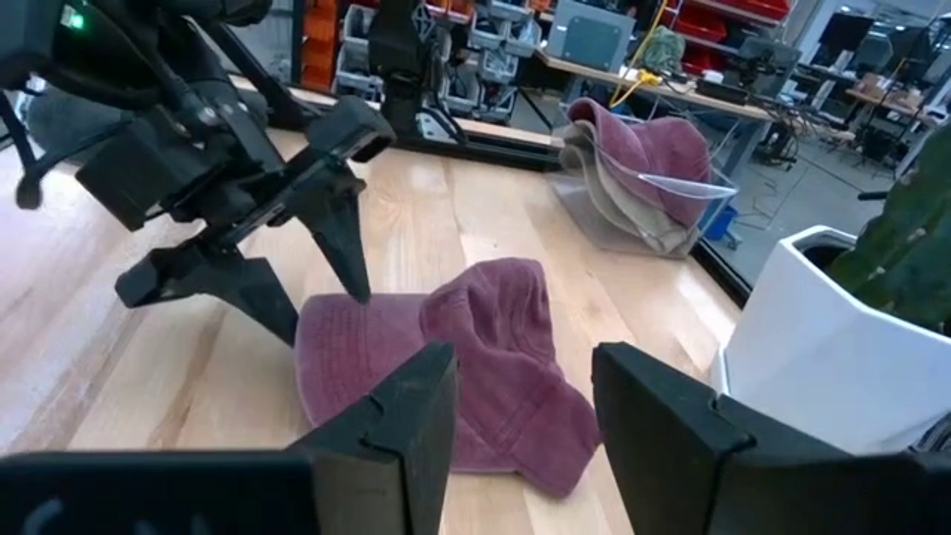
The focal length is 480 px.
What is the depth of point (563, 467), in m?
0.28
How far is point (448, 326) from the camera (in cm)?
30.0
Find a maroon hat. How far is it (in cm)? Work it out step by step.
Position in the image: (656, 147)
Edge pixels: (572, 103), (700, 182)
Size in the image = sqrt((700 - 572)^2 + (182 - 103)^2) = 150 px
Real size ≈ 17.8 cm
Distance = focal length * real size / size in the image = 480 * 17.8 / 150 = 57.0 cm
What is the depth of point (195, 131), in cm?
22.2
